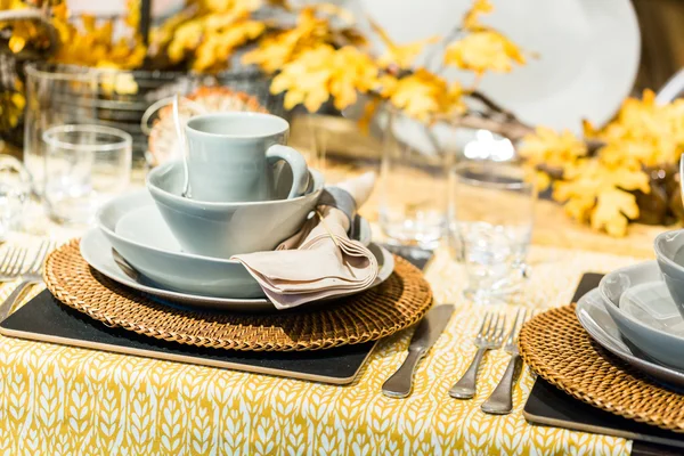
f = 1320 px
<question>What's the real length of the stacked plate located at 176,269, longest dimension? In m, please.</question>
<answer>0.256 meters</answer>
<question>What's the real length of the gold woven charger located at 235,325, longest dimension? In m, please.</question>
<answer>0.307 meters</answer>
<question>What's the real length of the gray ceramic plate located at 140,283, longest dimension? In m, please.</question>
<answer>0.261 meters</answer>
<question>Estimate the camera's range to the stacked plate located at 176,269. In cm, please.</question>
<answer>108.7 centimeters</answer>
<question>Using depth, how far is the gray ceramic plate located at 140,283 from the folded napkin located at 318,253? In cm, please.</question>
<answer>16.0 centimeters</answer>
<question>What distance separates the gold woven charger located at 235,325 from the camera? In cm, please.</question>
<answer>108.2 centimeters</answer>
